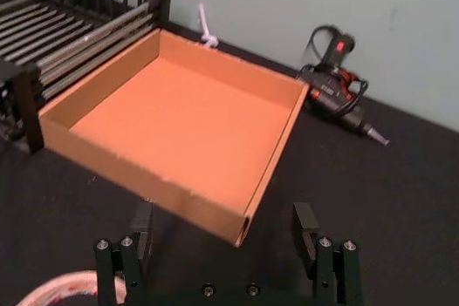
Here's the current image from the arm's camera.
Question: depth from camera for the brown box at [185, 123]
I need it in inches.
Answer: 14.3

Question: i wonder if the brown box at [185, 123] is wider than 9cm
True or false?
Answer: True

